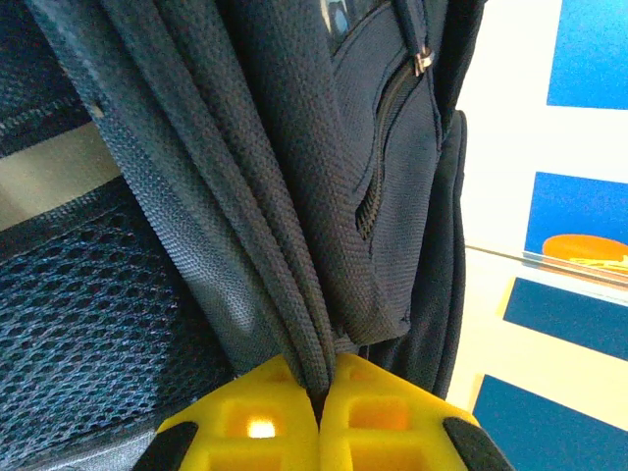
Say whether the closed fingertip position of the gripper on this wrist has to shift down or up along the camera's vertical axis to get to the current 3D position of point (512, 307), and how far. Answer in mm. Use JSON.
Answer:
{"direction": "down", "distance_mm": 107}

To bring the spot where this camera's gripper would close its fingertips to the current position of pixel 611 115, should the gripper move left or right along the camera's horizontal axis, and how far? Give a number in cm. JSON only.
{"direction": "right", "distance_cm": 33.9}

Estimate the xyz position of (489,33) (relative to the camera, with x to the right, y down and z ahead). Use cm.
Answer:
(19.1, -22.0, 41.8)

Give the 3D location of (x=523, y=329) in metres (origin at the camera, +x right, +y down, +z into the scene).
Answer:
(0.395, 0.178, 0.724)

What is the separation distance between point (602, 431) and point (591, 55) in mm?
576

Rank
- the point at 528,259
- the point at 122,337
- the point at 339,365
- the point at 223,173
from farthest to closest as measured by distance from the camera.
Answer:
the point at 528,259 > the point at 122,337 > the point at 339,365 > the point at 223,173

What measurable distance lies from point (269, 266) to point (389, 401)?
0.112 feet

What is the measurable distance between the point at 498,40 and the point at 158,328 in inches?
18.31

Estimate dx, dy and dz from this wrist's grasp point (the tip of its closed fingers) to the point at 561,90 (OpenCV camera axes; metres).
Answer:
(0.283, -0.201, 0.346)

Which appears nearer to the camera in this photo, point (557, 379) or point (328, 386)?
point (328, 386)

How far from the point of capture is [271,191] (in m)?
0.07

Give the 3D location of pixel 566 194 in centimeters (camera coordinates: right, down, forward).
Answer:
(37.9, -6.0, 57.5)

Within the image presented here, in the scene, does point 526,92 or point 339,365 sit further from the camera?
point 526,92

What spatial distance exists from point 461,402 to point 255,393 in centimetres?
73.8

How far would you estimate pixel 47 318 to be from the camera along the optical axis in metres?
0.10

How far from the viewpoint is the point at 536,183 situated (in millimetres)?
582

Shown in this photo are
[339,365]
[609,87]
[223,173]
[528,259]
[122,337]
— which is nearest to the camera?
[223,173]

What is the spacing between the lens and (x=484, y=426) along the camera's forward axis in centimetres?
67.0

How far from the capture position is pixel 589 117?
453 mm

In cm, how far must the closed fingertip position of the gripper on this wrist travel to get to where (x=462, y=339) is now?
73.6

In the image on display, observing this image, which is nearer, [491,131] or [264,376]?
[264,376]

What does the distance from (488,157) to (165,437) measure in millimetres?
616

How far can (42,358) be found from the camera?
0.10 meters

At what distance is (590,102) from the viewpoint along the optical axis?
43.6cm

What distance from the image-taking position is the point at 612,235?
604mm

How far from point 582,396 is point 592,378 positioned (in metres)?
0.04

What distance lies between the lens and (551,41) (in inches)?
15.68
